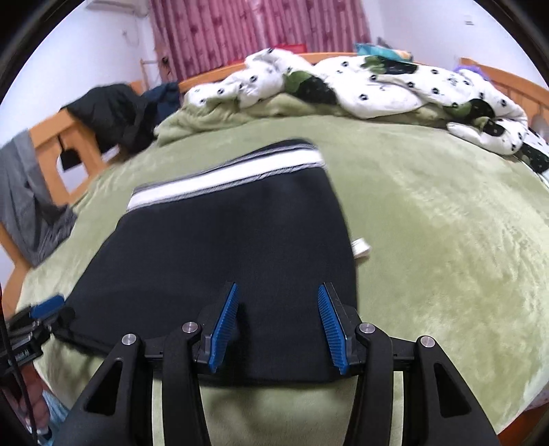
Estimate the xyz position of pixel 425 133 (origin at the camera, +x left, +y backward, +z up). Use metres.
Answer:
(-0.413, -0.439, 0.281)

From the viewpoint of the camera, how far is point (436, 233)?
19.3 centimetres

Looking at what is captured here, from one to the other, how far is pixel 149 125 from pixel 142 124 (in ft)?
0.23

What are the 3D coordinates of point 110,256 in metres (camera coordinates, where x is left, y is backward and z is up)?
(0.206, -0.199, -0.027)

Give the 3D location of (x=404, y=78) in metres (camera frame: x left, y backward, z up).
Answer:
(-0.397, -0.444, 0.491)

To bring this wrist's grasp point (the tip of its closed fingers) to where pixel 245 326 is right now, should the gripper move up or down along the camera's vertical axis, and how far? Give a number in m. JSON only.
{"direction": "down", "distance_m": 0.022}

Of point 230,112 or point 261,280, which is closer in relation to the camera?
point 261,280

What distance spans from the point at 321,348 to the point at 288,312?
0.03m

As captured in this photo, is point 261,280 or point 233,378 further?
point 261,280

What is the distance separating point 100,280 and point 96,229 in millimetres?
269

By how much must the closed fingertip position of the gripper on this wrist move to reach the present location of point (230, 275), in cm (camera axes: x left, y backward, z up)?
(3.7, -2.5, 0.5)

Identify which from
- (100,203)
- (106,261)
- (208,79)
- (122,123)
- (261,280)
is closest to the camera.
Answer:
(261,280)

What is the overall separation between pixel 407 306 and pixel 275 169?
187mm

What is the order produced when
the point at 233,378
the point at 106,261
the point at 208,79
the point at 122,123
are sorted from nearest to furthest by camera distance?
the point at 233,378
the point at 106,261
the point at 122,123
the point at 208,79

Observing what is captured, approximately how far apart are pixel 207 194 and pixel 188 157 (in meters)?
0.35

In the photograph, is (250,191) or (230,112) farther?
(230,112)

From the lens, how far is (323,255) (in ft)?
0.49

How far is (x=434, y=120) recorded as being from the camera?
0.48 m

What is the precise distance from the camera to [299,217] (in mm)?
174

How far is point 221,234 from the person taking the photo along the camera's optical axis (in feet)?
0.61

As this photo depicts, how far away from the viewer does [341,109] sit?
575 millimetres

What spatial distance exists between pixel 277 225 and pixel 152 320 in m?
0.13

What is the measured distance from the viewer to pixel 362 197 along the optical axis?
0.26 metres

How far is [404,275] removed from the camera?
0.17 m

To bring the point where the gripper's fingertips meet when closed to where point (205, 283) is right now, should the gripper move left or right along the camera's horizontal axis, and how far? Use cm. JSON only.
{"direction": "left", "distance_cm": 5.6}

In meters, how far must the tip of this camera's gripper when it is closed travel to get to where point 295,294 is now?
0.01

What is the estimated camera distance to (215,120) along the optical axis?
0.67 m
